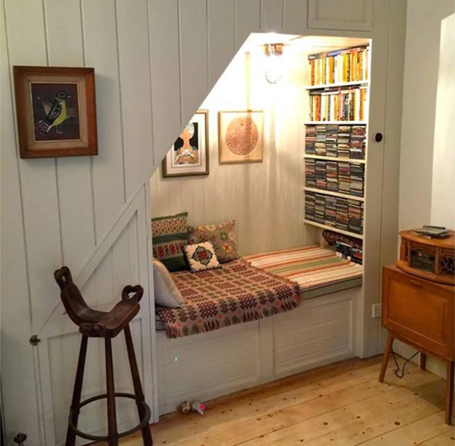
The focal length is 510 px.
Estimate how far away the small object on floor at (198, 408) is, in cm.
295.1
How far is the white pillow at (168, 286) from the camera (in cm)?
285.0
